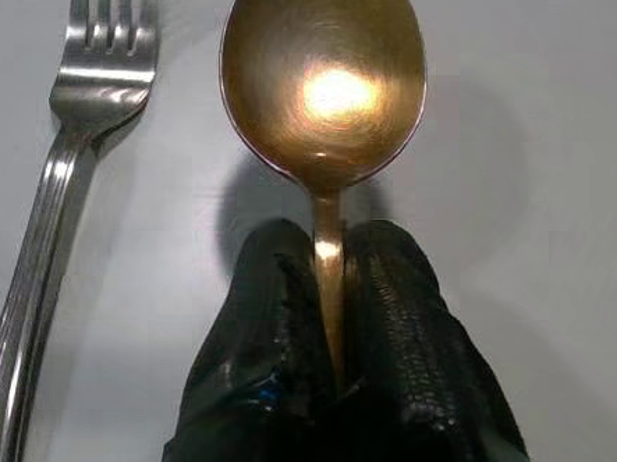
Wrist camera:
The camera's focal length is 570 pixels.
### I need to know: is the spot at (21, 458) over 5.9 cm from the camera?
yes

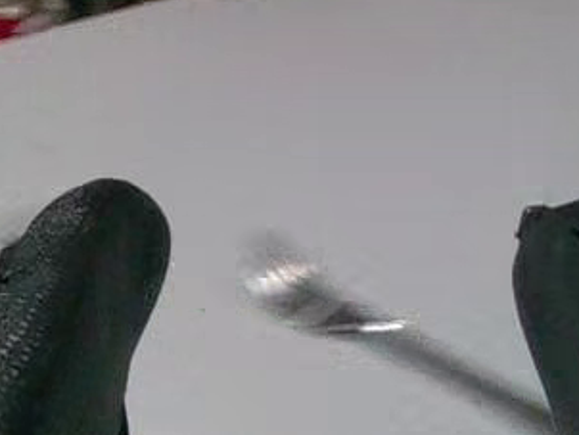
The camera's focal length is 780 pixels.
### I need to know: is the spot at (317, 269) over 17 cm from the camera?
yes

